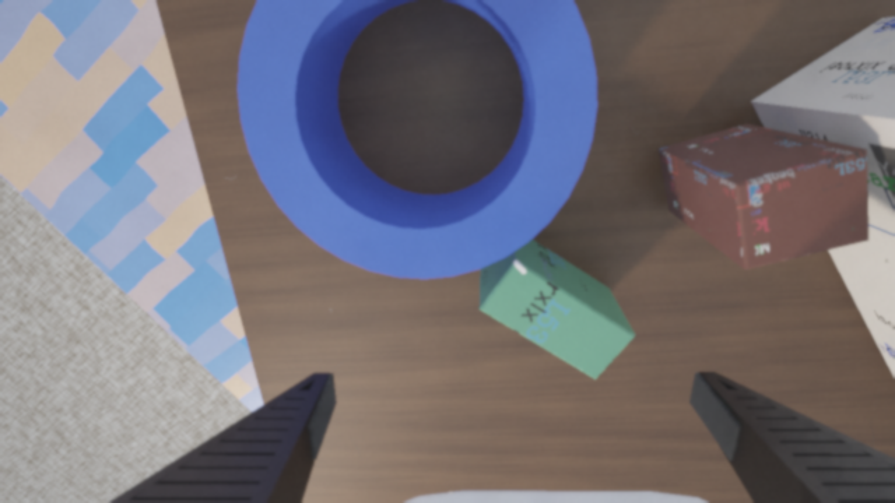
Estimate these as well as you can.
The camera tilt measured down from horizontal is 69°.
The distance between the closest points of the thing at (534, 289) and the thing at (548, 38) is 0.5 centimeters.
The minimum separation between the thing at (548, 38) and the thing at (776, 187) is 3.8 centimeters.
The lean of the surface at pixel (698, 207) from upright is 0°.
